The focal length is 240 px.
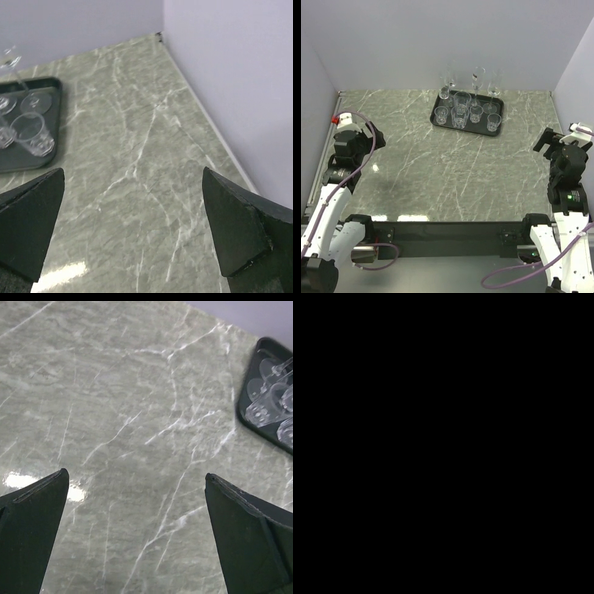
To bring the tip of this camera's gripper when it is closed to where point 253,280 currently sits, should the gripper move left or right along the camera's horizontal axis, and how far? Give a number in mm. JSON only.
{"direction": "right", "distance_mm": 46}

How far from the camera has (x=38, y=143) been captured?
471mm

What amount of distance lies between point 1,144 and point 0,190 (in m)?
0.100

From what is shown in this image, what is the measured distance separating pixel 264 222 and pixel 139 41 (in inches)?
25.13

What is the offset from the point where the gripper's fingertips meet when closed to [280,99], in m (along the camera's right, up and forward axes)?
(0.191, 0.082, 0.179)

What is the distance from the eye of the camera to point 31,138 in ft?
1.510

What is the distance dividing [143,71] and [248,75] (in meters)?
0.273

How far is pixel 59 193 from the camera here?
0.462 feet

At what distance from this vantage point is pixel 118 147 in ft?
1.571

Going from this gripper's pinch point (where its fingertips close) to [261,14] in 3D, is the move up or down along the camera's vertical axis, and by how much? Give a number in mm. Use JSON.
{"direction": "up", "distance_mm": 188}

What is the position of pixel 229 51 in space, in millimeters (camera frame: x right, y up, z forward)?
(138, 159, 402)

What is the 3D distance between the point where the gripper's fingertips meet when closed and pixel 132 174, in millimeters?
302

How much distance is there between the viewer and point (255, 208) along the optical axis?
85mm

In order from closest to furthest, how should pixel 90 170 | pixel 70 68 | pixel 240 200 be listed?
pixel 240 200 < pixel 90 170 < pixel 70 68

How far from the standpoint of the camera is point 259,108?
0.379 meters

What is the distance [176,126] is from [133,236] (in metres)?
0.230

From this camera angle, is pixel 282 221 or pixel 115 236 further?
pixel 115 236

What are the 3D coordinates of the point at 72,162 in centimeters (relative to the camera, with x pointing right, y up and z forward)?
(-14.6, -3.1, 46.7)

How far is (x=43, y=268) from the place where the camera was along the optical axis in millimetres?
375

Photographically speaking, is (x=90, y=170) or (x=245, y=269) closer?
(x=245, y=269)

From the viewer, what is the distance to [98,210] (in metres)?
0.418

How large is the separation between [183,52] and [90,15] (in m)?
0.240

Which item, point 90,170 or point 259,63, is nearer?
point 259,63

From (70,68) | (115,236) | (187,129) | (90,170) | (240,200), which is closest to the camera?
(240,200)

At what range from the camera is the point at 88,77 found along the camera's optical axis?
1.898 feet

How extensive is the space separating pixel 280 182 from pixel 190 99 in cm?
24.6

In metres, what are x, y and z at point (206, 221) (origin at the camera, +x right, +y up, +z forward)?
(0.099, -0.124, 0.401)
